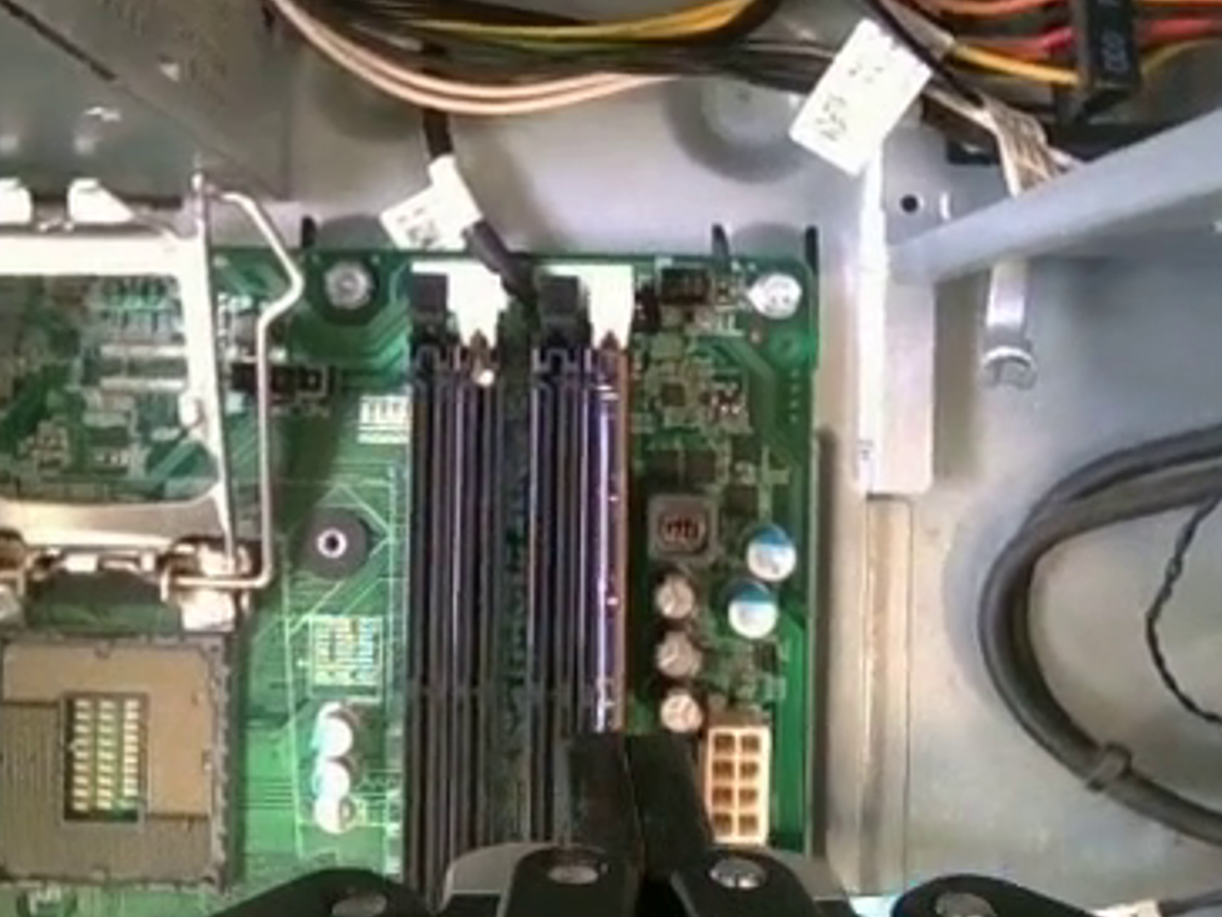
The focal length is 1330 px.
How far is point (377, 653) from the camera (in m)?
0.225
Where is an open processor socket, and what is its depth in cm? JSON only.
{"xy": [95, 720], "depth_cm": 22.3}
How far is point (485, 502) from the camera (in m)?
0.219
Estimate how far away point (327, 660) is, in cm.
22.5
